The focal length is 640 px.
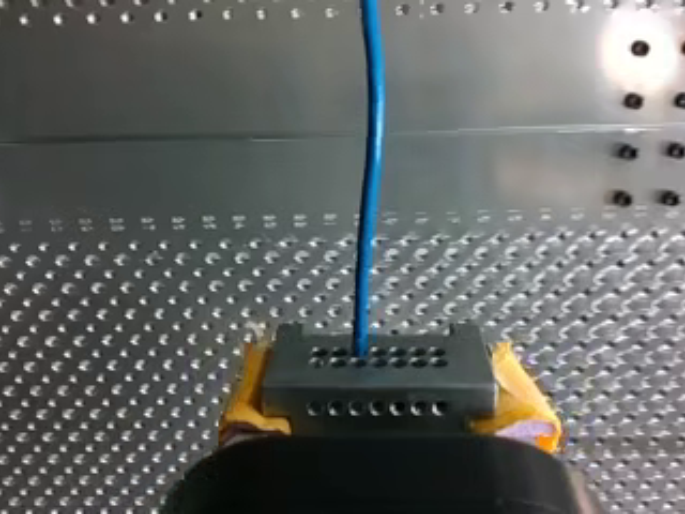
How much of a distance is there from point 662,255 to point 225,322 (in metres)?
0.30

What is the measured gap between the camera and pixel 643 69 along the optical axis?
38.1 cm

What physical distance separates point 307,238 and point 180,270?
0.09 meters

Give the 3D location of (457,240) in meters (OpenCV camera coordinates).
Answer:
(0.076, -0.011, 0.422)

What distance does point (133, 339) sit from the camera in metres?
0.46

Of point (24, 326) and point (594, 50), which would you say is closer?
point (594, 50)

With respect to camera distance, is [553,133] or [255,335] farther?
[255,335]

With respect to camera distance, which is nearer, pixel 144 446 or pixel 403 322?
pixel 403 322

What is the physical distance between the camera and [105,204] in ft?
1.40

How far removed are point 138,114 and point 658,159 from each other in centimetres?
32.3

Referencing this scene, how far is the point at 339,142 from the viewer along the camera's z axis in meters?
0.40

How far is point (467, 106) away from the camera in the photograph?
1.290ft

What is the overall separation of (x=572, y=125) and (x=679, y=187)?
81mm

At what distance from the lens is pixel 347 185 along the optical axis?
1.357 ft

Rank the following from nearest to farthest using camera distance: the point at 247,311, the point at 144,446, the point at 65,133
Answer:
the point at 65,133
the point at 247,311
the point at 144,446

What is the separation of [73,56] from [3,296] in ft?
0.57

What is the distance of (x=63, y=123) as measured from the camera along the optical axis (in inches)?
16.11

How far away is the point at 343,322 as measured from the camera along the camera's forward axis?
17.64 inches

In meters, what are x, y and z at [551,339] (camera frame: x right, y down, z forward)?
(0.146, 0.058, 0.444)

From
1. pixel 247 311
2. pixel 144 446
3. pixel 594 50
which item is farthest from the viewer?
pixel 144 446

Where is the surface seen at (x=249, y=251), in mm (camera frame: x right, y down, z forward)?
(-62, -4, 432)

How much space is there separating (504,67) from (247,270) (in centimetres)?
20.8

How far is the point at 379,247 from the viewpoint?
1.401ft
